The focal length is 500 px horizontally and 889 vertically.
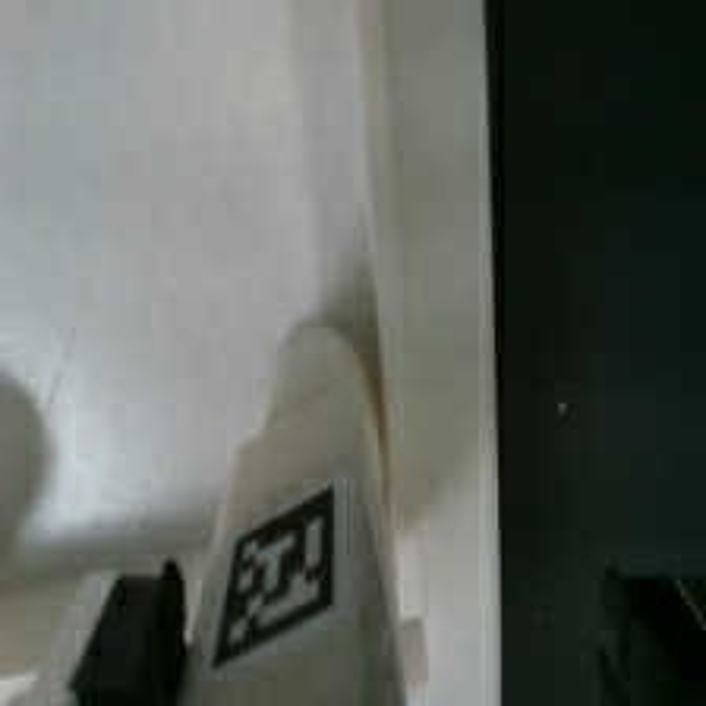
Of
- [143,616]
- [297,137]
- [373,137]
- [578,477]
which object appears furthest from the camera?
[578,477]

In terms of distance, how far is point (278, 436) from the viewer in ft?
0.375

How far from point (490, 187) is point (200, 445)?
9.2 cm

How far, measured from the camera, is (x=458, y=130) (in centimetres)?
11.0

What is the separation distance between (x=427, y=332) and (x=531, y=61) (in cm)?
5.4

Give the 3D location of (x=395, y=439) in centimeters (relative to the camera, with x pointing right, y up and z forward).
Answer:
(0.9, -1.3, 12.4)

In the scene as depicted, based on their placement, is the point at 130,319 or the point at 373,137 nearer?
the point at 373,137

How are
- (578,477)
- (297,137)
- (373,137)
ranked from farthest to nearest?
(578,477)
(297,137)
(373,137)

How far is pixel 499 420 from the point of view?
156 mm

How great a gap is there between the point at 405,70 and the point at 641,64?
0.075m

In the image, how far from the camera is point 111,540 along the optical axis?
0.501ft

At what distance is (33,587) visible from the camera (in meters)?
0.155

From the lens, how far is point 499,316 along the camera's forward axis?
5.87 inches

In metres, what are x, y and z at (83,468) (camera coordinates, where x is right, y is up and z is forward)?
(-0.081, -0.020, 0.148)

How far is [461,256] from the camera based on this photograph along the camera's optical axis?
0.378 feet

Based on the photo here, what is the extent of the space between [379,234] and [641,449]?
0.104 meters

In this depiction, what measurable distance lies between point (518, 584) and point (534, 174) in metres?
0.078

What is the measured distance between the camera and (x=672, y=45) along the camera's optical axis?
13.7 cm

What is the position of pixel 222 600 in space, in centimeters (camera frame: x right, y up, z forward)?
(-2.4, -2.5, 8.6)

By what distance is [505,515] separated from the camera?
16.3cm

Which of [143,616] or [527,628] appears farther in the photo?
[527,628]

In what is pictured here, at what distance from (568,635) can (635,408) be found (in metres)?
0.050
